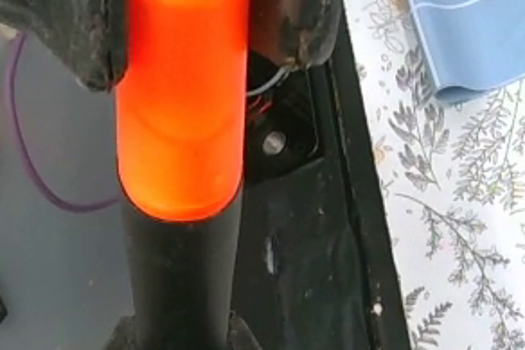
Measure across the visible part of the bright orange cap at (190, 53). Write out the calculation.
True size ≈ 1.3 cm
Edge pixels: (131, 52), (246, 54)
Size in the image = √((246 − 131)² + (54 − 52)²) = 115 px
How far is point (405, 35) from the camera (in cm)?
49.8
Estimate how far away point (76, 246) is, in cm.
66.2
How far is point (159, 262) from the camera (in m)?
0.097
